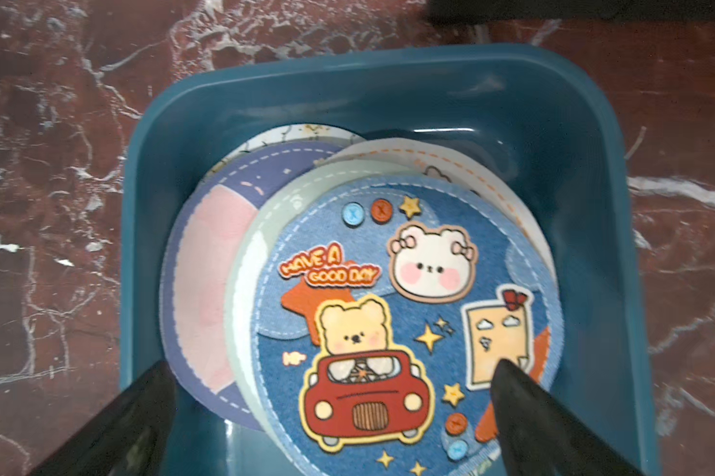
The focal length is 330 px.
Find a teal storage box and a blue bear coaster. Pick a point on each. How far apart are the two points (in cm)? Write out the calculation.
Teal storage box: pixel (500, 101), depth ≈ 18.6 cm
Blue bear coaster: pixel (407, 290), depth ≈ 19.4 cm
Gap across the image ≈ 11.5 cm
Depth gap = 19.4 - 18.6 = 0.8 cm
Total distance = √(gap across the image² + depth gap²) = √(11.5² + 0.8²) = 11.5 cm
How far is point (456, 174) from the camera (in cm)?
21.0
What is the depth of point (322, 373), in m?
0.195
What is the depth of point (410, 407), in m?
0.190
